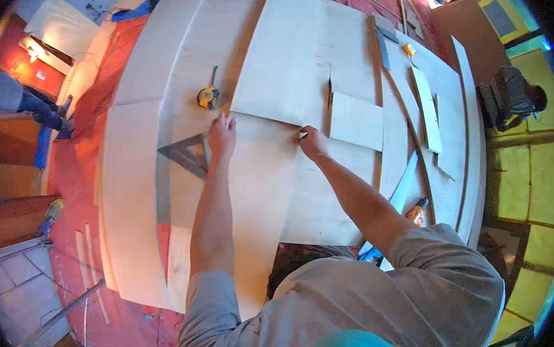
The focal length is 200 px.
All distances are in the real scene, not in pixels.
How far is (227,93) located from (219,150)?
24.9cm

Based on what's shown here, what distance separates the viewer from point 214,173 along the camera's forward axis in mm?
482

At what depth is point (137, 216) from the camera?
97.1 centimetres

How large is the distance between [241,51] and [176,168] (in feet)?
1.640

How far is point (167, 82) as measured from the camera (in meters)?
0.628

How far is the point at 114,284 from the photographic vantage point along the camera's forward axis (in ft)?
1.756

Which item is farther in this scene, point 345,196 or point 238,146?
point 238,146

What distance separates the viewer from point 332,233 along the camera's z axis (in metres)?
0.724

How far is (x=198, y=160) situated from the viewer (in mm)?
655

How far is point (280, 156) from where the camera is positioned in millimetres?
682

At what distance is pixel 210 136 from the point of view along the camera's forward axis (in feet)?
1.844

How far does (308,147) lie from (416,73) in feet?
2.716

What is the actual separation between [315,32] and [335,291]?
3.052 ft

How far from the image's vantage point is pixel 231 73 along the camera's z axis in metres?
0.653

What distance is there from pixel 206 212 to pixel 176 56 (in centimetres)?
65.7

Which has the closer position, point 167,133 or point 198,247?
point 198,247

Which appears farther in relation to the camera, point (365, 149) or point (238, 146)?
point (365, 149)

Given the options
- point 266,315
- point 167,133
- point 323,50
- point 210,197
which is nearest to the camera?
point 266,315

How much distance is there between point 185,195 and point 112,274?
0.506m

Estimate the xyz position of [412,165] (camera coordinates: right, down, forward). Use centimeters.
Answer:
(61.8, -4.1, 76.7)

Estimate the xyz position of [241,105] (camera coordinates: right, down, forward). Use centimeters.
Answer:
(-11.8, -22.9, 64.4)

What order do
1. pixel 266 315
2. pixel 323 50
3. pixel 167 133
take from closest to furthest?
pixel 266 315, pixel 167 133, pixel 323 50

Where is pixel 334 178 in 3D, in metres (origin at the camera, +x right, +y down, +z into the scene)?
(0.156, 0.013, 0.529)
